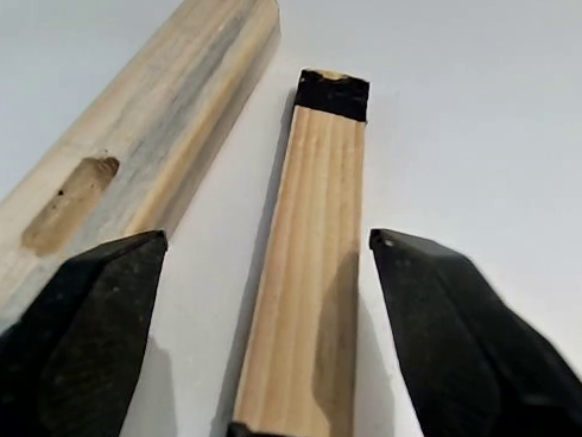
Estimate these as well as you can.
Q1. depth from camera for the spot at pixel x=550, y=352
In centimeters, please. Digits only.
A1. 5.7

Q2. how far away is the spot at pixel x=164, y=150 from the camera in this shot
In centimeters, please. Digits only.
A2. 11.6

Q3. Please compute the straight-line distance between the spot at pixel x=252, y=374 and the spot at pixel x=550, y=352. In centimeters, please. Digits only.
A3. 6.1

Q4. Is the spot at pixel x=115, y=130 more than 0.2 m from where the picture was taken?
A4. no

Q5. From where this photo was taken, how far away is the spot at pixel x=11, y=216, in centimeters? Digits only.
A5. 10.2

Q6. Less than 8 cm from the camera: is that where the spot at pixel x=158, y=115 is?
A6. no

